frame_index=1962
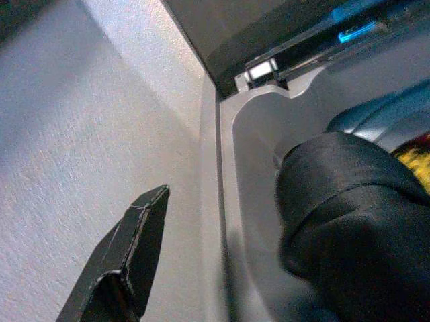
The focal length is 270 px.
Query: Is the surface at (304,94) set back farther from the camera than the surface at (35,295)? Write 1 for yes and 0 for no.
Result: 1
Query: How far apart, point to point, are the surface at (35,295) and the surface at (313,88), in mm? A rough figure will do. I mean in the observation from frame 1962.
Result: That's roughly 281 millimeters.
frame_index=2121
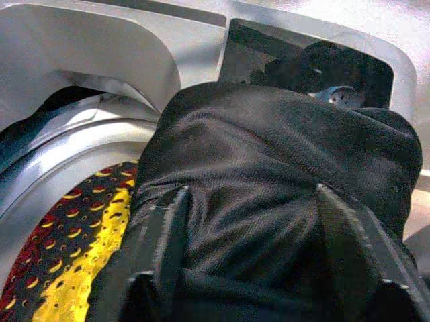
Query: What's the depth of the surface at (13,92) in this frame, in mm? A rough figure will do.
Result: 227 millimeters, roughly.
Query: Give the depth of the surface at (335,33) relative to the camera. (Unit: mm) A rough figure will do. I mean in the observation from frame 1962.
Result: The surface at (335,33) sits about 242 millimeters away.
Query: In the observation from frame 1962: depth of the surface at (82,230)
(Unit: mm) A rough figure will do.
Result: Close to 245 millimeters.
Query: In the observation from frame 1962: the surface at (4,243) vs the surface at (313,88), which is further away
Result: the surface at (313,88)
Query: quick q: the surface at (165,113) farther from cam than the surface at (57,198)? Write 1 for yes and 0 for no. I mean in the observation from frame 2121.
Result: 0
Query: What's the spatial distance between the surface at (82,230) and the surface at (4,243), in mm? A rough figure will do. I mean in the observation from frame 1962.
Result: Approximately 58 millimeters.
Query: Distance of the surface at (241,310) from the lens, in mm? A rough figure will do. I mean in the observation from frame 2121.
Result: Roughly 85 millimeters.
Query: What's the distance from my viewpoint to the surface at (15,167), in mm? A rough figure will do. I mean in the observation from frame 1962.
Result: Close to 223 millimeters.
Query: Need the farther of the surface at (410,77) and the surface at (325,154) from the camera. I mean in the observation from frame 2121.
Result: The surface at (410,77) is more distant.
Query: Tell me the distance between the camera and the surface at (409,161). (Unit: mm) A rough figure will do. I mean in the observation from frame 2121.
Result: Estimated at 120 millimeters.
